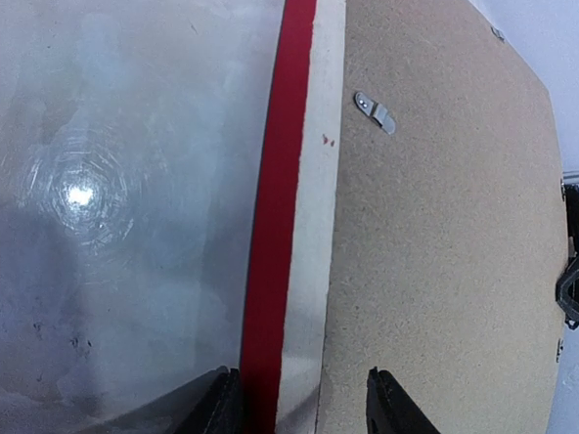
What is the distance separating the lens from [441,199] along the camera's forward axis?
15.1 centimetres

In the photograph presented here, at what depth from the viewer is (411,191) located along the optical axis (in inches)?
5.48

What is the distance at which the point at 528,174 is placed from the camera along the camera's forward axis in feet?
0.723

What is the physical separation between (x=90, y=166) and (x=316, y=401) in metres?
0.090

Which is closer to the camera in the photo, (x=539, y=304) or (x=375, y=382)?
(x=375, y=382)

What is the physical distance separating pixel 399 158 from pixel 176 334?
0.353 feet

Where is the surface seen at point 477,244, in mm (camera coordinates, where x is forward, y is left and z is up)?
(166, -101, -15)

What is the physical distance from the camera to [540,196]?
0.758 feet

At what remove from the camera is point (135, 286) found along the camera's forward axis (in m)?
0.083

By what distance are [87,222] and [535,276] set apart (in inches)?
10.89

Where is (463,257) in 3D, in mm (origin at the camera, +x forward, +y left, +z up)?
(156, -86, -20)

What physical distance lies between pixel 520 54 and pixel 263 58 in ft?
1.798

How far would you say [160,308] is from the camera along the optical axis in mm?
87

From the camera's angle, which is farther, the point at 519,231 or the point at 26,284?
the point at 519,231

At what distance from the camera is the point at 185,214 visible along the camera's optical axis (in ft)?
0.307

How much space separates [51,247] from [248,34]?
0.307 ft

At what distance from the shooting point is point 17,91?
0.064 m

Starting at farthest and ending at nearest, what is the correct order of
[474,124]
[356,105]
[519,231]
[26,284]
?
1. [519,231]
2. [474,124]
3. [356,105]
4. [26,284]

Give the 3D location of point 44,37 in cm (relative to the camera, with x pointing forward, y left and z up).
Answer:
(6.8, 6.6, 4.8)

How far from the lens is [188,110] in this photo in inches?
3.77

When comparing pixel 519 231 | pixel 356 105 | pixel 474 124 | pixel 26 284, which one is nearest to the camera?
pixel 26 284

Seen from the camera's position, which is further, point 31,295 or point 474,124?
point 474,124

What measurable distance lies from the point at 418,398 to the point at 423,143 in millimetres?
116
